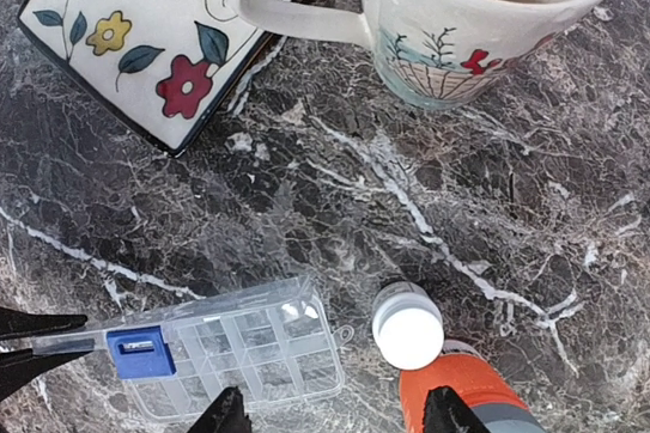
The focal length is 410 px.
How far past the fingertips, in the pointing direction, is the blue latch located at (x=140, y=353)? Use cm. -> 3.3
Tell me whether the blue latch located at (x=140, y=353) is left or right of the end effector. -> left
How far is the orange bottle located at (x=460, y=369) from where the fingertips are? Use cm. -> 9.8
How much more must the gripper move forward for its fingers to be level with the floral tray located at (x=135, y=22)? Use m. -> 0.200
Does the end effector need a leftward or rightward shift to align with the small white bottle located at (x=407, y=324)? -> right
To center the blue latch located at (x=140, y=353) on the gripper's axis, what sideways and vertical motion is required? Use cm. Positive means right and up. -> -7.3, -2.2
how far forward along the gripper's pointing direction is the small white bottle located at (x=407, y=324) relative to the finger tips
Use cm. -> 6.6
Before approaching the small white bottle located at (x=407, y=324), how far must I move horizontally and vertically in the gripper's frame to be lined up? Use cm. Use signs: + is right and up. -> 3.0, -3.3
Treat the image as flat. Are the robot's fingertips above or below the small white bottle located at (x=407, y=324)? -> below
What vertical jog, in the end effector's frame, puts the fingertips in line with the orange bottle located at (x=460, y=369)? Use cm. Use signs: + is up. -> -5.5
